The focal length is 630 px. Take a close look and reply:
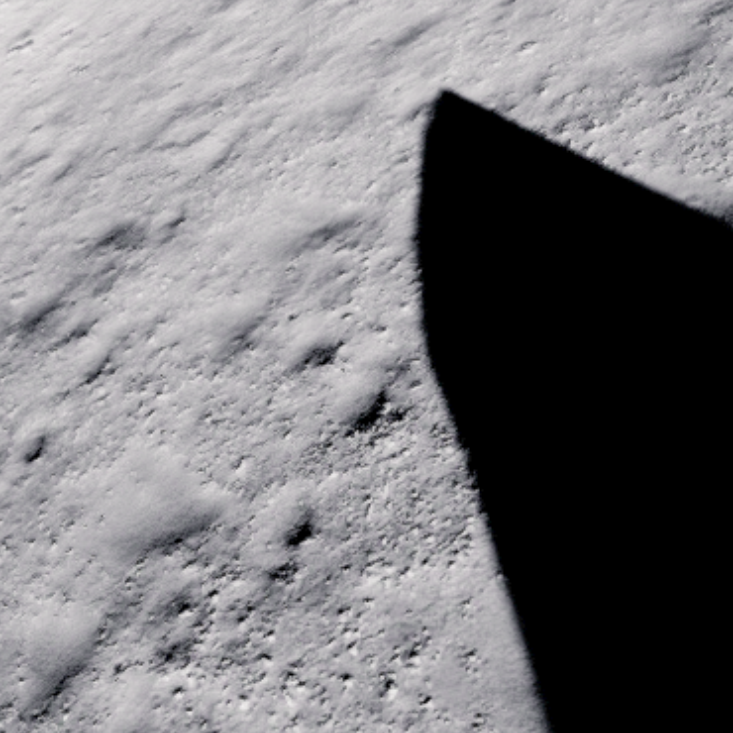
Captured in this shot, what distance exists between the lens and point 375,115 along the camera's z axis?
362 inches

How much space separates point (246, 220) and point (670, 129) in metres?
5.22

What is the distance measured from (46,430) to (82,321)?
189 cm

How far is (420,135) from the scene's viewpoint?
8590 mm

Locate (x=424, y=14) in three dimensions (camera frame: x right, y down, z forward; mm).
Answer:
(858, -5549, 10162)

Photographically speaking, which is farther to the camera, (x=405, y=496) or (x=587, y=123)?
(x=587, y=123)

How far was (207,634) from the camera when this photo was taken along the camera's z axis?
18.2 feet

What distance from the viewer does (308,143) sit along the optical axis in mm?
9440

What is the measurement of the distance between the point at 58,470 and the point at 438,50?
7934 mm

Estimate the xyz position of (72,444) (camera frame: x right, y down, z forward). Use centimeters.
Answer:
(-373, 99, 757)

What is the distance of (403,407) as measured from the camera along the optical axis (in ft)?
20.6

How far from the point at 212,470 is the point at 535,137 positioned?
537cm

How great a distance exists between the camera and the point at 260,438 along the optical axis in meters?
6.63

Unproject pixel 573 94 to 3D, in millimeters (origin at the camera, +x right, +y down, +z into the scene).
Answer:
(2403, -3256, 7952)

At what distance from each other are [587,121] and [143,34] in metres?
10.6

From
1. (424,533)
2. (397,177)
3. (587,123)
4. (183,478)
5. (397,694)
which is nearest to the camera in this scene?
(397,694)

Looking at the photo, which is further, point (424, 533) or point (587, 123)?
point (587, 123)

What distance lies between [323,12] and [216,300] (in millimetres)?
6517

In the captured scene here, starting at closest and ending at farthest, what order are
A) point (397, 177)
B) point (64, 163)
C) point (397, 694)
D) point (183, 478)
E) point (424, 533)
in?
1. point (397, 694)
2. point (424, 533)
3. point (183, 478)
4. point (397, 177)
5. point (64, 163)

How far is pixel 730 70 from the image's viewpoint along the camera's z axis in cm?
722

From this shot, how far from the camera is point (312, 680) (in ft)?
16.5

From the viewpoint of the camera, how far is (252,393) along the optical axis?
277 inches

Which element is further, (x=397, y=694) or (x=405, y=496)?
(x=405, y=496)
